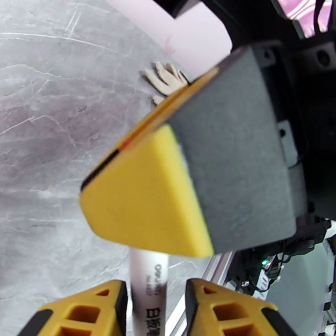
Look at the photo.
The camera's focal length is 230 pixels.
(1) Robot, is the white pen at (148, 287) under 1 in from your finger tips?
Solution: yes
